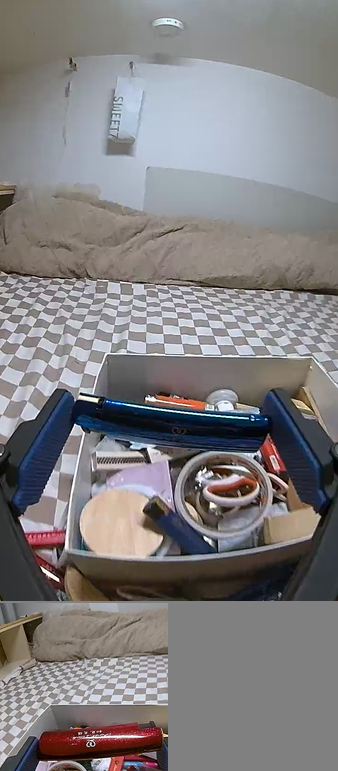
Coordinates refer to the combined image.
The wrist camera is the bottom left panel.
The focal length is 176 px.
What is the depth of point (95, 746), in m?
0.10
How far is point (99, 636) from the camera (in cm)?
99.6
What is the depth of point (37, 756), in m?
0.10
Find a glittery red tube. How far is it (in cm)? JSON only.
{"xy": [101, 743], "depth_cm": 10.1}
